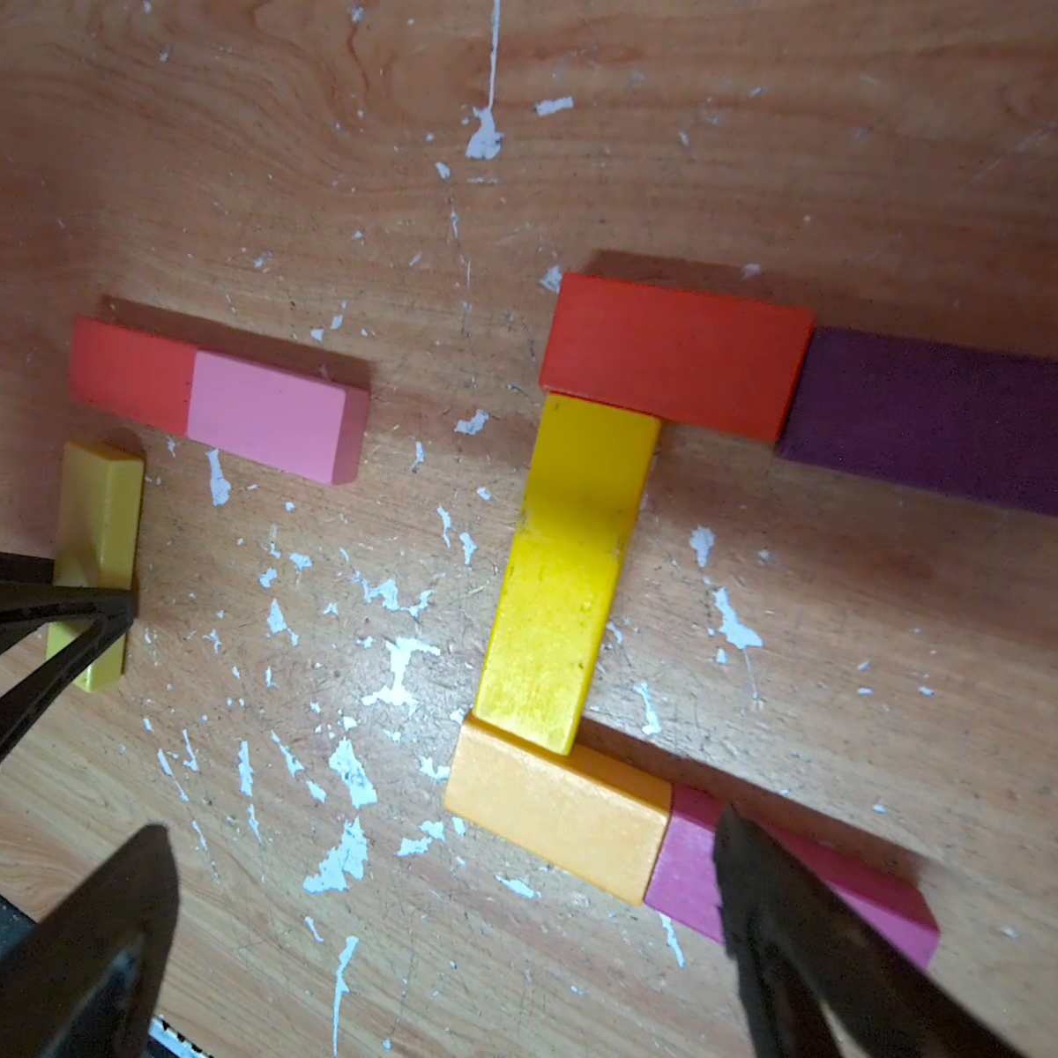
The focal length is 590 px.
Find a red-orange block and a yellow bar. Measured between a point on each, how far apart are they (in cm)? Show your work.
Red-orange block: at (673, 353), depth: about 14.6 cm
Yellow bar: at (567, 567), depth: about 16.0 cm
Gap across the image: about 5.5 cm
Depth gap = 16.0 - 14.6 = 1.4 cm
Straight-line distance = sqrt(gap across the image^2 + depth gap^2) = sqrt(5.5^2 + 1.4^2) = 5.7 cm
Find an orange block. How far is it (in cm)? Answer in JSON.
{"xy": [558, 800], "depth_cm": 16.7}
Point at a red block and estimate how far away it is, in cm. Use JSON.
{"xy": [130, 371], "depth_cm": 21.2}
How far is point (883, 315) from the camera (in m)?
0.141
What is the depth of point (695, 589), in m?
0.163
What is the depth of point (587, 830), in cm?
16.5
